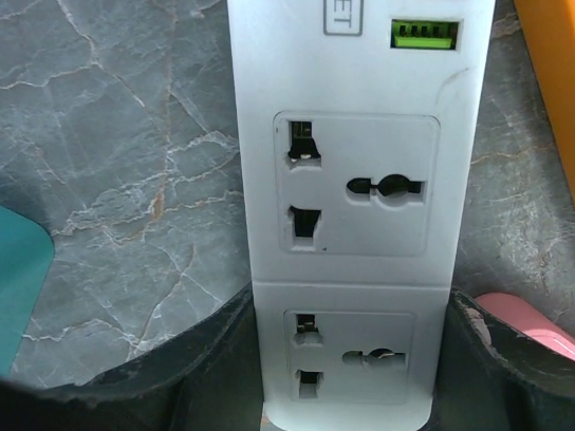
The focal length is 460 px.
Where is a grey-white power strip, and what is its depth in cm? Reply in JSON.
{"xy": [360, 50], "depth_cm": 8.6}
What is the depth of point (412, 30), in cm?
8.6
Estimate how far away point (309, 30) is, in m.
0.085
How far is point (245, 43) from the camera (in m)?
0.086
